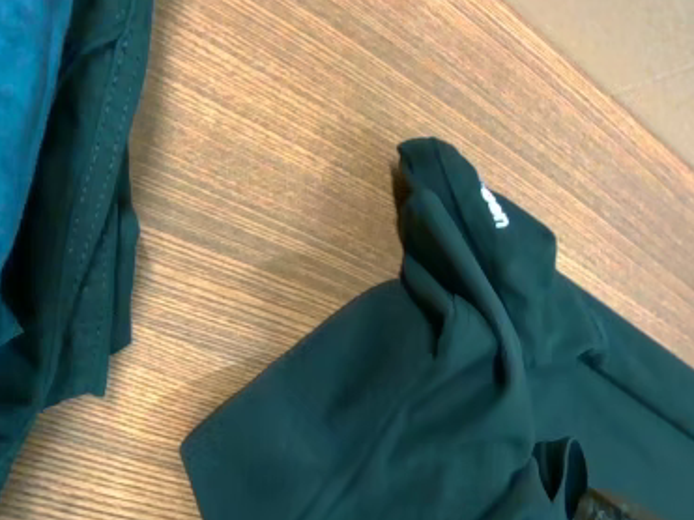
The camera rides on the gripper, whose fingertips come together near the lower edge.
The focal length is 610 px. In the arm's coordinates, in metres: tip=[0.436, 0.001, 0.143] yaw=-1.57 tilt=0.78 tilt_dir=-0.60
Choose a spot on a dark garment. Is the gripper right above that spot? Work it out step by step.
Dark garment: pixel (388, 470)
Going straight down, the gripper lands at: (79, 449)
Error right in the image ~ 0.128 m
Error up in the image ~ -0.010 m
Image right, in the arm's axes = (cos(yaw), sin(yaw)) = (cos(-1.57), sin(-1.57)) = (0.001, -1.000)
Image up, in the arm's axes = (-sin(yaw), cos(yaw)) = (1.000, 0.001)
Move = error right * image right + error up * image up = 0.128 * (0.001, -1.000) + (-0.010) * (1.000, 0.001) = (-0.010, -0.128) m
Goal = tip + move = (0.436, 0.001) + (-0.010, -0.128) = (0.426, -0.127) m
Length of the move = sqrt((-0.010)**2 + (-0.128)**2) = 0.128 m
Lined up (within 0.02 m)? 0.128 >= 0.02, so no
